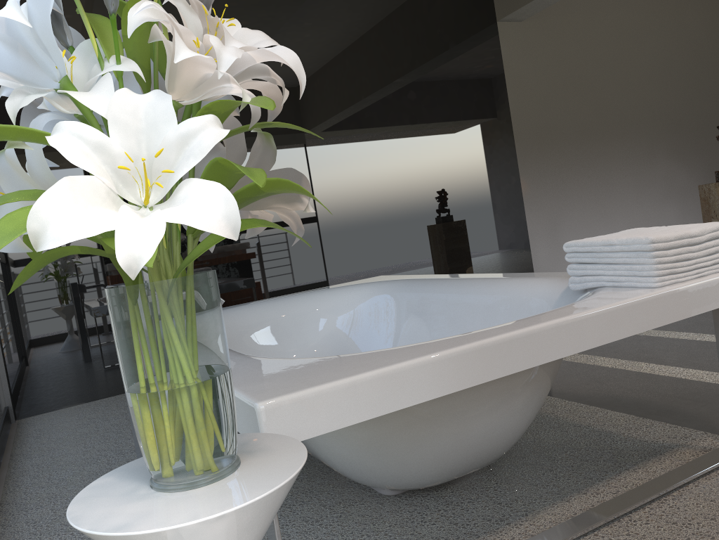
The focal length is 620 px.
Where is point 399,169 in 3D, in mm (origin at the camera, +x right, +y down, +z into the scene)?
(306, -723, 4795)

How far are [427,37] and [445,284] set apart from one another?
9.97 ft

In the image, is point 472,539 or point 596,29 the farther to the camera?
point 596,29

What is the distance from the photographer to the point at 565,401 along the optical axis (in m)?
2.36

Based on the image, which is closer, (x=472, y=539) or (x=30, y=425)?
(x=472, y=539)

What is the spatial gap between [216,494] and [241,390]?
0.42 m

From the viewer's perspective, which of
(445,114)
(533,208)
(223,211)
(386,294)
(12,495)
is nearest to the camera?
(223,211)

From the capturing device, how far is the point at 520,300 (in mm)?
2115

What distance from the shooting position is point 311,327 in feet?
9.66

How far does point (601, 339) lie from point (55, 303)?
10.8 ft

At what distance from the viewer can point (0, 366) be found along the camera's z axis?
3517mm

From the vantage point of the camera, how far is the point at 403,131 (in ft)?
15.8

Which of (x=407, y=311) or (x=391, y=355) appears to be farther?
(x=407, y=311)

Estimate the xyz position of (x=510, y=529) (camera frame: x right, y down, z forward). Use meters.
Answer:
(0.36, 0.63, 1.49)

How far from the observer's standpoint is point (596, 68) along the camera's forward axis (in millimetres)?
5771

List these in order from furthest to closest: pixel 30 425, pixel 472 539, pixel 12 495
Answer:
pixel 30 425, pixel 12 495, pixel 472 539

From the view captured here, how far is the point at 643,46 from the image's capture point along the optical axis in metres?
6.06

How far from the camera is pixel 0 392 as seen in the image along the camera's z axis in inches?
180

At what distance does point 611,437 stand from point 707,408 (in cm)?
38

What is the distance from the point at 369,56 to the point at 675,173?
3505mm

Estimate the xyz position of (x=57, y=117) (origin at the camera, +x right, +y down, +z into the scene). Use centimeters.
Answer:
(-38, -18, 78)

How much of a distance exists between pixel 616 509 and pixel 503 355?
54 centimetres

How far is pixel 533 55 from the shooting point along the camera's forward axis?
5.43 metres
